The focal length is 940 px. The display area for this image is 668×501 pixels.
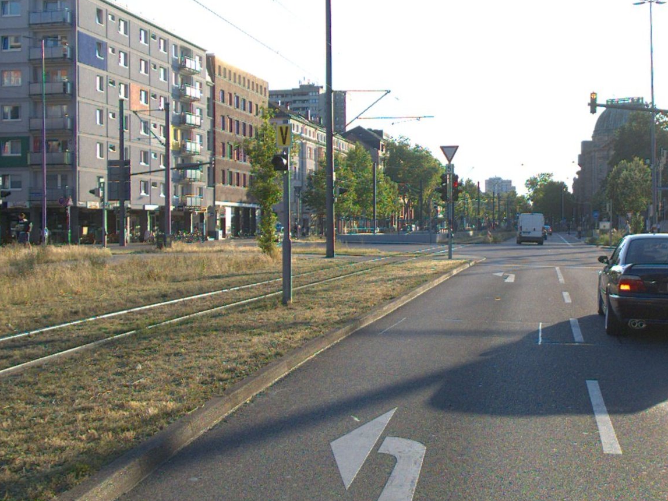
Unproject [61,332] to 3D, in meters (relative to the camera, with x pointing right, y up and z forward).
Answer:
(-3.82, -1.09, 13.68)

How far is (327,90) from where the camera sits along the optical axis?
41.2 metres

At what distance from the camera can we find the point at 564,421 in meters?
7.35

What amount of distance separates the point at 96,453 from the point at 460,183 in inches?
1369

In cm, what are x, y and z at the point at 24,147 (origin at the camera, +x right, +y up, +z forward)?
(-2616, 834, 8219)

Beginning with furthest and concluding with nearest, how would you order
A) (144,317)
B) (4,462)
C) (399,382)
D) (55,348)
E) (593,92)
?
(593,92) > (144,317) > (55,348) > (399,382) > (4,462)

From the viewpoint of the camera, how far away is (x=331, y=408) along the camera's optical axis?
7850mm

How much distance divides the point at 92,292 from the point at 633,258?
1296cm

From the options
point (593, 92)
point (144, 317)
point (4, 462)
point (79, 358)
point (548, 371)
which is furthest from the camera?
point (593, 92)

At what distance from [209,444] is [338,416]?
1317 mm

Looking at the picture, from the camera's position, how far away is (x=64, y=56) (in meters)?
80.0

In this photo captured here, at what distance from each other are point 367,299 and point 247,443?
10.7m

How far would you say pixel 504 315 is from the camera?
50.9ft

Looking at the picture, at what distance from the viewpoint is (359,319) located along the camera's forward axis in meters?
13.6

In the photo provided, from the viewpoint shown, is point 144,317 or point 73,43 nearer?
point 144,317

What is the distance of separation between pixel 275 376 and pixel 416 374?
4.90 feet

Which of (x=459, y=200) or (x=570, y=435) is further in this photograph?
(x=459, y=200)

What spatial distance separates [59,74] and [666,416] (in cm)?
8025

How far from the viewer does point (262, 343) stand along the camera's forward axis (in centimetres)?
1133

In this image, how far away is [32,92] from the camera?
80.9 metres

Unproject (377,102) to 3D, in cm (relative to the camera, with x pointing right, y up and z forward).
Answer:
(191, 615, 4085)

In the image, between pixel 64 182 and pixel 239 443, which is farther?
pixel 64 182

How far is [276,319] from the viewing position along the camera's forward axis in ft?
46.6
